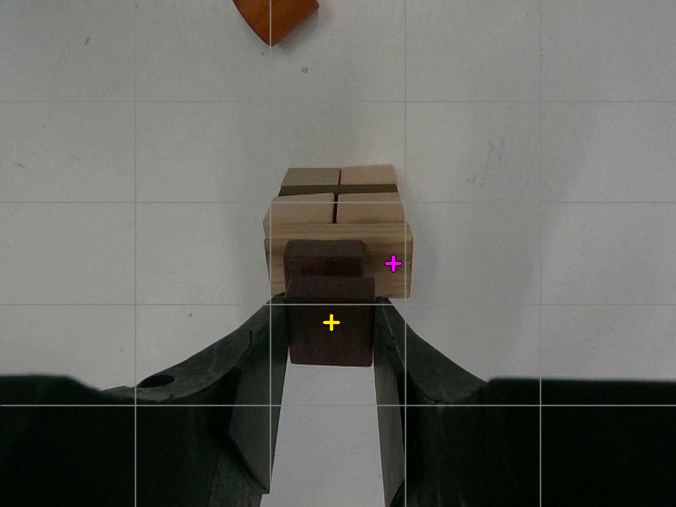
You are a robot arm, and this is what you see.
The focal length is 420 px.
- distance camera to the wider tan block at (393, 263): 17.0 centimetres
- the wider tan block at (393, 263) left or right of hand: right
